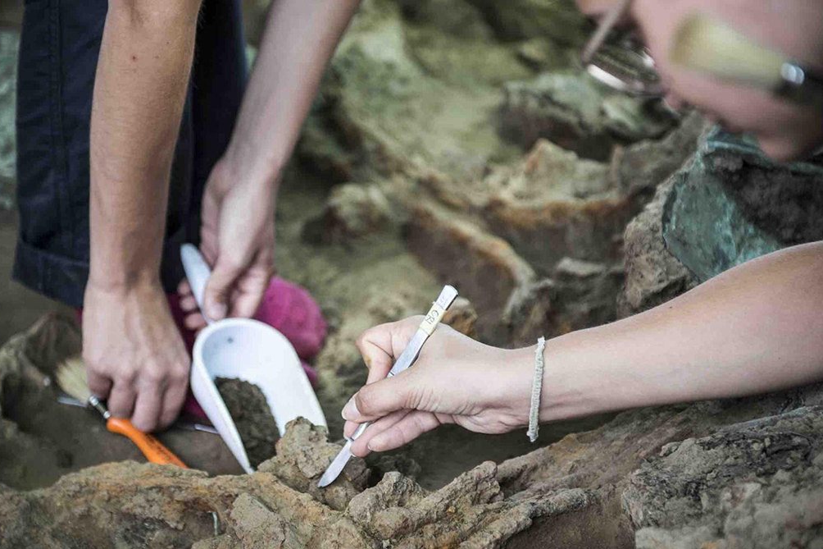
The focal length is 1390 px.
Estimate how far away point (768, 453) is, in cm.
74.7
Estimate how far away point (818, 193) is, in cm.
91.6
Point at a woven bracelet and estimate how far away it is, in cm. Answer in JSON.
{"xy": [536, 392], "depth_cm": 78.7}
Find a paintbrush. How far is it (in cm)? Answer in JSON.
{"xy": [762, 68], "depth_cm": 59.9}
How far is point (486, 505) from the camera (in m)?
0.772
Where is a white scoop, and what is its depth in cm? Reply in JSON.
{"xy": [245, 363], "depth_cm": 98.2}
